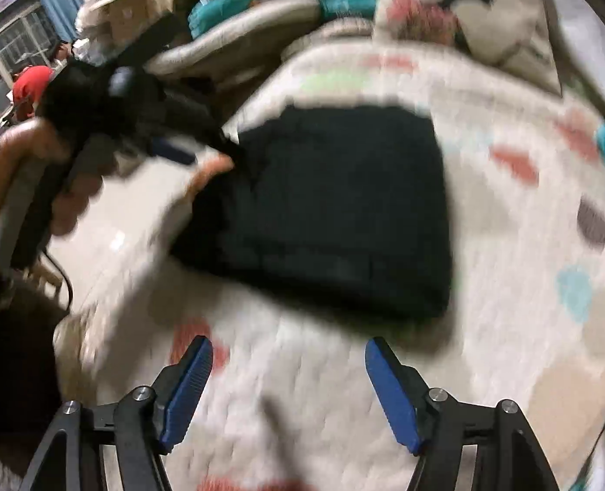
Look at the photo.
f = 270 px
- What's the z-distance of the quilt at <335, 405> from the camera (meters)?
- 0.128 meters
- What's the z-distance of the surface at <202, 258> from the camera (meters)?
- 0.166 meters
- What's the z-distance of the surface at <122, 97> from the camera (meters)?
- 0.111 meters
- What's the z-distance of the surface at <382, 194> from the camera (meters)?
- 0.140 meters
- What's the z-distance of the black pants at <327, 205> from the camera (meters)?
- 0.143 meters
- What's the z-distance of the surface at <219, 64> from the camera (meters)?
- 0.558 meters
